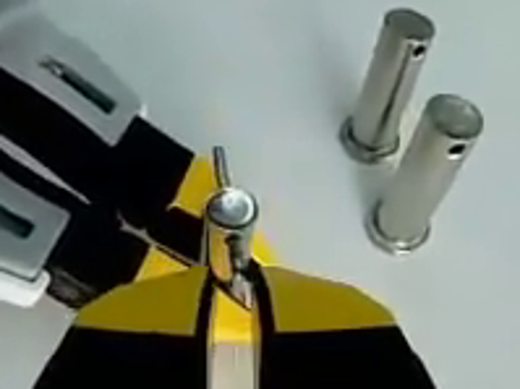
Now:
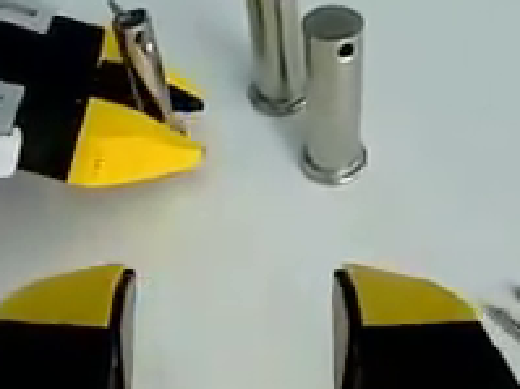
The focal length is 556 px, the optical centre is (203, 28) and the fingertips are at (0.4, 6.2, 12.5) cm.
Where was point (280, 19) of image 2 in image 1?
[401, 78]
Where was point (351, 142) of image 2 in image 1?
[421, 221]
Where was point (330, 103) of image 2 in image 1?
[421, 183]
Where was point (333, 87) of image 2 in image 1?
[430, 171]
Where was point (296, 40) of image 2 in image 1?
[412, 110]
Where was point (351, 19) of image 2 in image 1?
[472, 117]
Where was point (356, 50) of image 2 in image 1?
[465, 151]
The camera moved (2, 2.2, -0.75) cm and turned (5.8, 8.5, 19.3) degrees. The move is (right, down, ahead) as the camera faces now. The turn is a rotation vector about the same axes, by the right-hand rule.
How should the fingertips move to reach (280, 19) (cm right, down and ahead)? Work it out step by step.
In image 1: (401, 78)
Lens distortion: small
With the camera's turn undone = (401, 78) rotated by (-5.8, -8.5, -19.3) degrees = (329, 78)
Disparity in y = 78 - 19 = 59 px
Pixels from centre = 78 - 28 = 50 px
Depth = (focal length * move down - pixels from centre * move ahead) / disparity = (556 * 2.2 - 50 * (-0.75)) / 59 = (1223.2 - (-37.5)) / 59 = 1260.7 / 59 = 21.4 cm
Right of the camera = (x - centre x) * depth / focal length = (280 - 203) * 21.4 / 556 = 3.0 cm
Down from the camera = (y - centre y) * depth / focal length = (19 - 28) * 21.4 / 556 = -0.3 cm
Offset = (right, down, depth) - fingertips = (3.0, -0.3, 21.4) - (0.4, 6.2, 12.5) = (2.6, -6.5, 8.9) cm
Is that point where the fingertips would close? no
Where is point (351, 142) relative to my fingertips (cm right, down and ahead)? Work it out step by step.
In image 1: (421, 221)
Lens distortion: too large to triangulate
Depth ~ 19.0 cm
Right of the camera ~ 5.3 cm
Down from the camera ~ 4.1 cm
Offset = (right, down, depth) - fingertips = (5.3, 4.1, 19.0) - (0.4, 6.2, 12.5) = (4.9, -2.1, 6.5) cm
Is that point where the fingertips would close? no
